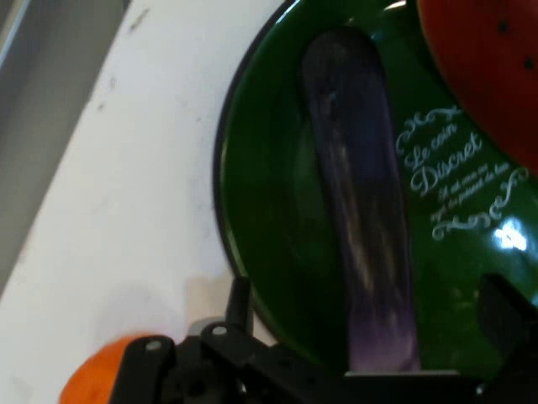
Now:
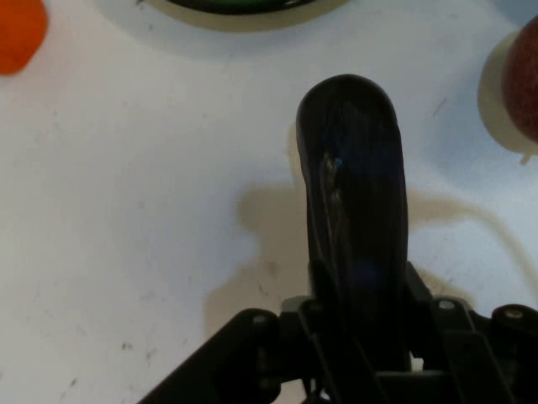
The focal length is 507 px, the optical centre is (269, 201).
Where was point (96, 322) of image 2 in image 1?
out of view
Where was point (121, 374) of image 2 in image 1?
out of view
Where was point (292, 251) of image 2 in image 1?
out of view
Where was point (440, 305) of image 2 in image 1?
on the gripper
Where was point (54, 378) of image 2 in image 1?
out of view
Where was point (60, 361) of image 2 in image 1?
out of view
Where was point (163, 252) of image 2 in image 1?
out of view
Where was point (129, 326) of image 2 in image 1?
out of view
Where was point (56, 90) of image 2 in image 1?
out of view
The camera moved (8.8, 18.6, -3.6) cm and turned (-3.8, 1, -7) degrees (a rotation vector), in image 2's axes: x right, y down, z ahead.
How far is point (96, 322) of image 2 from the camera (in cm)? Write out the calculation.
Same point in image 1: out of view, so can't triangulate
Depth by eye ≈ 30.8 cm
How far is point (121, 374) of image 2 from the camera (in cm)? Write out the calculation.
Same point in image 1: out of view, so can't triangulate
Depth by eye ≈ 30.3 cm
